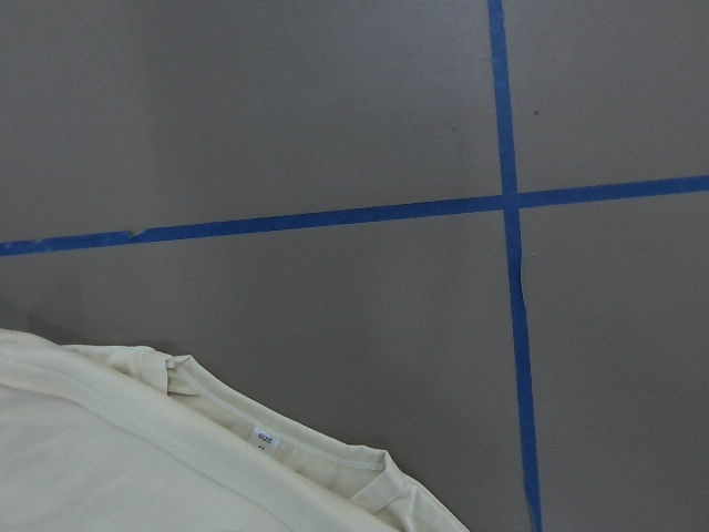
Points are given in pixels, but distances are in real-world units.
- distance point <195, 160> and point <72, 206>
- about 9.7 centimetres
- Looking at this photo, what's the depth of point <284, 435>?
- about 35.5 centimetres
- So how far away from us is point <72, 206> in this picture?
- about 36.9 centimetres
- Quick one: depth of point <359, 340>?
- about 35.2 centimetres
